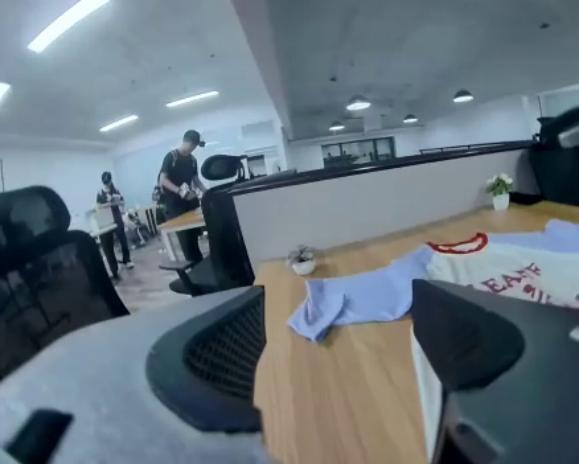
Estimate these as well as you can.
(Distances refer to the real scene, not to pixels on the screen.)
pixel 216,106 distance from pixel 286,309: 5.70 metres.
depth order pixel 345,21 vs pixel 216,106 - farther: Pixel 216,106.
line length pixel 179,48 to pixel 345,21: 3.16 metres.
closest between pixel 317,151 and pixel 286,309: Pixel 286,309.
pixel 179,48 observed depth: 2.73 metres.
